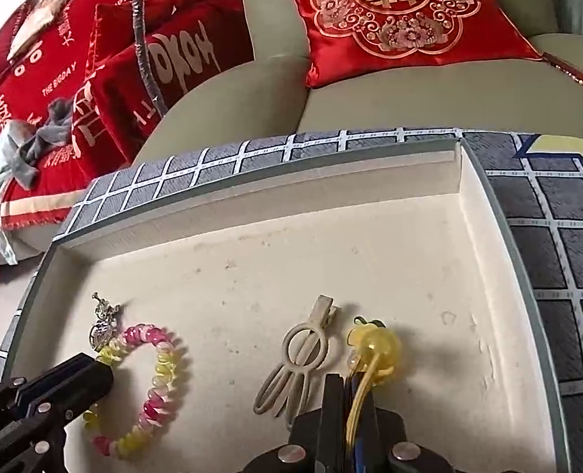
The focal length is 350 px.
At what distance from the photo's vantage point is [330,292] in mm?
154

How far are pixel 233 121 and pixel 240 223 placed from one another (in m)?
0.31

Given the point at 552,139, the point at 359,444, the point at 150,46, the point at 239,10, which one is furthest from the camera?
the point at 239,10

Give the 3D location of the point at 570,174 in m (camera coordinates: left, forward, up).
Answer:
(-0.165, 0.160, 0.047)

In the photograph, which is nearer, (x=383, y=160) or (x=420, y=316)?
(x=420, y=316)

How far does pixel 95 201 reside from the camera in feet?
1.05

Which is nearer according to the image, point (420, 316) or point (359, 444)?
point (359, 444)

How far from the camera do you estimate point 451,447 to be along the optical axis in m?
0.10

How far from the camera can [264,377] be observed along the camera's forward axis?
5.39 inches

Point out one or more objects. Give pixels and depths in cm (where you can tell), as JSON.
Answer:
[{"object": "beige hair clip", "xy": [296, 364], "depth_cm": 13.4}, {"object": "yellow bead hair tie", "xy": [378, 347]}]

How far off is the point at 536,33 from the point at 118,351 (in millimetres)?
953

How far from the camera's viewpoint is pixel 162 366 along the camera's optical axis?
0.15m

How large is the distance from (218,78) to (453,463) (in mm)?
660

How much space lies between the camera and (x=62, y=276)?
232 mm

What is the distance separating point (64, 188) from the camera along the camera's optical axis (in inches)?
33.80

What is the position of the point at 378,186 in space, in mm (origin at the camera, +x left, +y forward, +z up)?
(-44, 174, 26)

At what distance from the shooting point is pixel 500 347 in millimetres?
110

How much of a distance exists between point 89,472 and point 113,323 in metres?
0.09
